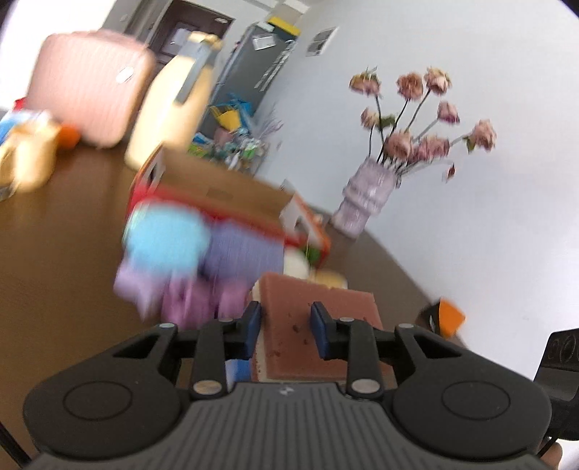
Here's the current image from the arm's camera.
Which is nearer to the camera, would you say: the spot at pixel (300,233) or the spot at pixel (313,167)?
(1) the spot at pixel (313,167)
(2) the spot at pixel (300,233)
2
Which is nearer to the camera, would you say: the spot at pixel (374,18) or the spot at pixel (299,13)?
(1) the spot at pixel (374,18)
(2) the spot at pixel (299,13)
1
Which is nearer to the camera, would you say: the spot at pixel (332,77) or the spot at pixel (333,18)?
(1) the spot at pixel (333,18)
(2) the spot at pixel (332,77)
2
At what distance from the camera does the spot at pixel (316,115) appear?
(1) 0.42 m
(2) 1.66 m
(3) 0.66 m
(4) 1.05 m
2
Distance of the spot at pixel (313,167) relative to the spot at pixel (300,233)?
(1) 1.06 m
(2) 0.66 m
1
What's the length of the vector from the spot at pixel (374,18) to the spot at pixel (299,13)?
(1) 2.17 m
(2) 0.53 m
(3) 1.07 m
1
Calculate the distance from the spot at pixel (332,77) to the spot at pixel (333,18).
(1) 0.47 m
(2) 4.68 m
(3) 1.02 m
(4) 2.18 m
3
